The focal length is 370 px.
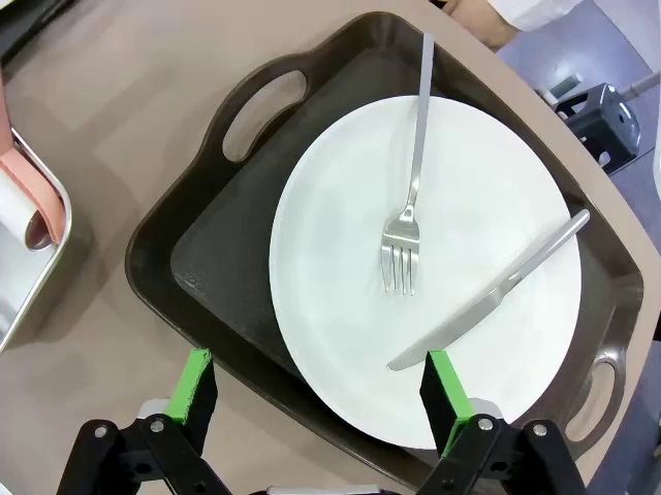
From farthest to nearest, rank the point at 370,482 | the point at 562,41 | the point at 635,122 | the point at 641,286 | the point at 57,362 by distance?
the point at 562,41
the point at 635,122
the point at 641,286
the point at 370,482
the point at 57,362

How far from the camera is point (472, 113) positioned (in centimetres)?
26.5

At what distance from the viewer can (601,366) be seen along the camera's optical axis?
0.297 meters

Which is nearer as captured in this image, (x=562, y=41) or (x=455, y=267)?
(x=455, y=267)

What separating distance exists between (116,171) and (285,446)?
0.225 m

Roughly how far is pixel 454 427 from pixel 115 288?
22.2 cm

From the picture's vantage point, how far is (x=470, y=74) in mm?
269

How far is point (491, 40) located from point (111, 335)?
2.031 ft

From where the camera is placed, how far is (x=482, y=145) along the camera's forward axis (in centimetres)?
26.8

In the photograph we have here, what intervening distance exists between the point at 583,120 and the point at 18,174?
1497mm

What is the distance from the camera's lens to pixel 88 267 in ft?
0.720

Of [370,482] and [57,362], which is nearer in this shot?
[57,362]

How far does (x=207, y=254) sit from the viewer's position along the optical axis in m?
0.236

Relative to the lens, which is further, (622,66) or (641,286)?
(622,66)

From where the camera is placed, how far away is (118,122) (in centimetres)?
23.4

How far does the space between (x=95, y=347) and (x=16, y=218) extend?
102mm

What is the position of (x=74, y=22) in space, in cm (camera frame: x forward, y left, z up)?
(23.2, 23.2, 21.1)

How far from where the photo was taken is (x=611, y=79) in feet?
5.089

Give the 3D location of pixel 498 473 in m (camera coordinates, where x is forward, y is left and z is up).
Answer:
(0.085, -0.047, -0.062)

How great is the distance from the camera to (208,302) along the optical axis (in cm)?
23.1

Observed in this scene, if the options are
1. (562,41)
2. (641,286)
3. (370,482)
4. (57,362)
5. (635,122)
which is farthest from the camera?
(562,41)

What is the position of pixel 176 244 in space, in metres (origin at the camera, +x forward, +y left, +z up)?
(0.232, 0.102, 0.006)

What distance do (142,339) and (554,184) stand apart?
339 millimetres
